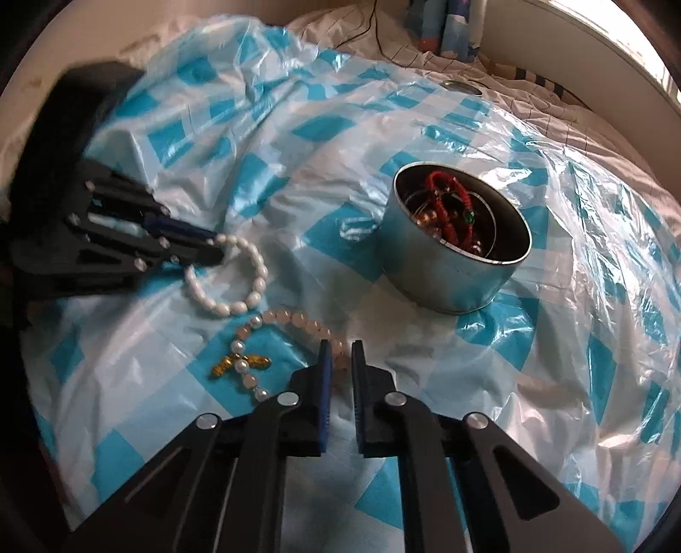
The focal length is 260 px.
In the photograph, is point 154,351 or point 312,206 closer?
point 154,351

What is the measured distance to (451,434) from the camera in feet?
0.21

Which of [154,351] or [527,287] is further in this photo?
[527,287]

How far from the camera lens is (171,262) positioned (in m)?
0.14

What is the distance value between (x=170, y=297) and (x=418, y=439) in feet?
0.51

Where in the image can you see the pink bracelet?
(298, 323)

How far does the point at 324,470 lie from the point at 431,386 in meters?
0.07

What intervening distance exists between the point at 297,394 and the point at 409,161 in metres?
0.23

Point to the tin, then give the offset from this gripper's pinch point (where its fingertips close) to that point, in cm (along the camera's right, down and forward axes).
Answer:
[447,277], offset (5.5, -4.1, 0.2)

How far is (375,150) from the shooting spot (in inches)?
9.12

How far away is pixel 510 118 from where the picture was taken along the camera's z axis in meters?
0.38

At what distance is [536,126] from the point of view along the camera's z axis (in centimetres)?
39.4

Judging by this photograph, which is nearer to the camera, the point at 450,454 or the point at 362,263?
the point at 450,454

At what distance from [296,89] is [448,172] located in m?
0.27

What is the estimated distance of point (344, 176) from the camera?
0.670 ft

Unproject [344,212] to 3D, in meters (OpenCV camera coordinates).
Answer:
(0.002, -0.054, 0.188)

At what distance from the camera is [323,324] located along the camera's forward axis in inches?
5.57

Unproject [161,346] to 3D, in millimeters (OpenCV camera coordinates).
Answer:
(-102, 34, 119)

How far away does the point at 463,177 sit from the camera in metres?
0.17
